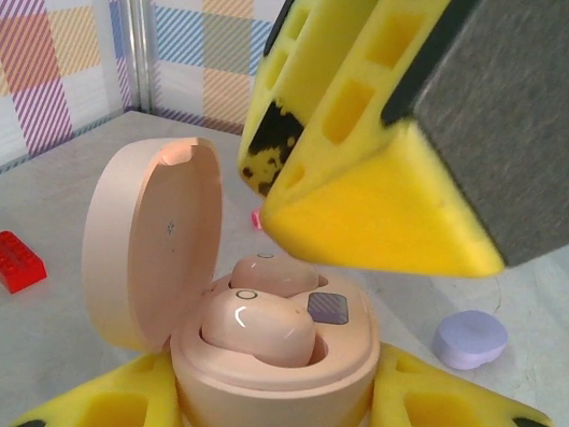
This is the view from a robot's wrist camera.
How far off is the pink charging case at (270, 397) from whoever took this picture? Round it. about 6 cm
How far does the red brick at (11, 260) lie from the point of view of this shot? Round it. about 36 cm
Estimate the camera's range to point (84, 332). Round it. about 33 cm
Is point (260, 273) less than 6 cm away from where the picture was taken? no
Give me the range from the camera to point (551, 331). Round it. about 38 cm
Compute the depth of point (310, 327) in camera coordinates. Round it. about 7 cm
So how far away from us is point (95, 66) in this picture? Round it. about 67 cm
